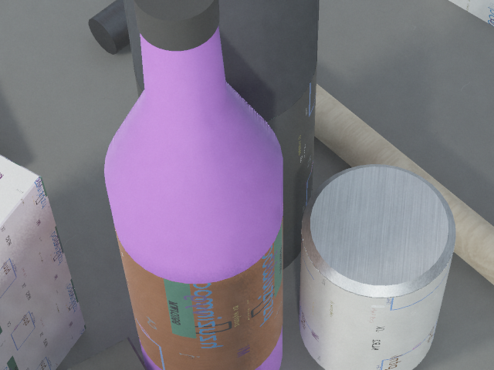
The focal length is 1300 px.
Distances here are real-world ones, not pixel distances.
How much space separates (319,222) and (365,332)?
0.202 ft

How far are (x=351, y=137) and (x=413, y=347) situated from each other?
14.1 cm

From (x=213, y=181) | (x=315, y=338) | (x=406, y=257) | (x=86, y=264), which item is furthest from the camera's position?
(x=86, y=264)

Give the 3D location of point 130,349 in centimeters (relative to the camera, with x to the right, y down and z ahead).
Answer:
(-6.0, 8.5, 67.3)

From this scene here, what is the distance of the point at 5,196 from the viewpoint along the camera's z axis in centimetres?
57.8

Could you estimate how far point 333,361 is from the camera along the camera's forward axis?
682 millimetres

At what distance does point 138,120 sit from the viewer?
515 mm

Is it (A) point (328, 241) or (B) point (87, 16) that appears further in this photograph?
(B) point (87, 16)

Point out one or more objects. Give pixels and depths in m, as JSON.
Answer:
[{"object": "can", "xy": [373, 268], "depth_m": 0.610}]

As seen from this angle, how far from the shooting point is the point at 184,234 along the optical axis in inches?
20.87

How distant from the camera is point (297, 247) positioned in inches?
28.74

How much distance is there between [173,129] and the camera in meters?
0.502

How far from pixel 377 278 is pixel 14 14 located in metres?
0.348

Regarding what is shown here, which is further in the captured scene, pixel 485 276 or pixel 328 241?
pixel 485 276

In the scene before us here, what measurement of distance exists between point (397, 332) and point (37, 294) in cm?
17.8

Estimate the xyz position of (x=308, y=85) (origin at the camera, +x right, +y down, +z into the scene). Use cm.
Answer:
(2.9, -4.7, 61.0)

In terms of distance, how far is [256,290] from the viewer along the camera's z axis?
23.23 inches

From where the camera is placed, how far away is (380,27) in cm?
82.5
